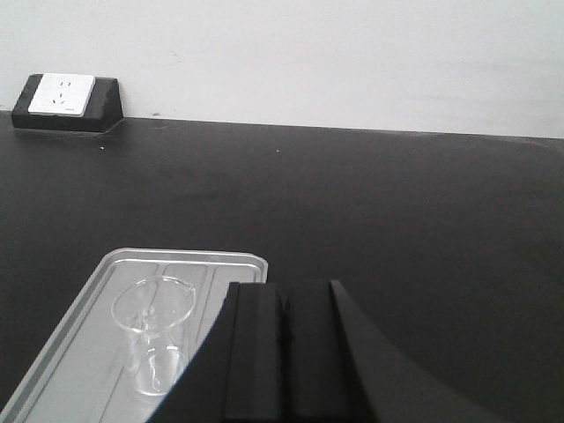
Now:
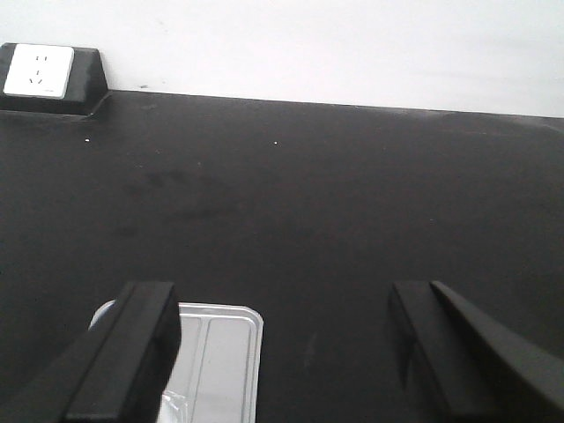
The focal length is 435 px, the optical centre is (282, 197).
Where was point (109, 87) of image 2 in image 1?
[124, 115]
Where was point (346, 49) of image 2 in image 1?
[341, 75]
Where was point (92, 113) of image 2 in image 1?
[108, 131]
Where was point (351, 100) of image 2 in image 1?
[347, 124]
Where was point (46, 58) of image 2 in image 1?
[69, 84]
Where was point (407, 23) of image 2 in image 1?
[394, 50]
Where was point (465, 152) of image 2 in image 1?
[457, 158]
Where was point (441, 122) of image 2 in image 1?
[433, 140]
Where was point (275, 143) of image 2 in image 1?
[277, 151]
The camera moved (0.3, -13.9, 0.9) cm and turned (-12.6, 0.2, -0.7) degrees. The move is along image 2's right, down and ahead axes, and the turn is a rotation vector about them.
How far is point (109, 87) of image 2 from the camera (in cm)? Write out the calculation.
Same point in image 1: (124, 115)
Lens distortion: small
With the camera's turn undone = (124, 115) rotated by (12.6, -0.2, 0.7) degrees = (113, 8)
Disparity in y = 8 - 87 = -79 px
Pixels from centre = 8 - 197 = -189 px
Depth = (focal length · move down - pixels from centre · move ahead) / disparity = (435 · (-13.9) - (-189) · 0.9) / (-79) = (-6046.5 - (-170.1)) / (-79) = -5876.4 / (-79) = 74.4 cm
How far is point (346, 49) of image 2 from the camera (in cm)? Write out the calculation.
Same point in image 1: (341, 75)
Lens distortion: small
With the camera's turn undone = (341, 75) rotated by (12.6, -0.2, 0.7) degrees = (347, -36)
Disparity in y = -36 - 49 = -85 px
Pixels from centre = -36 - 197 = -233 px
Depth = (focal length · move down - pixels from centre · move ahead) / disparity = (435 · (-13.9) - (-233) · 0.9) / (-85) = (-6046.5 - (-209.7)) / (-85) = -5836.8 / (-85) = 68.7 cm
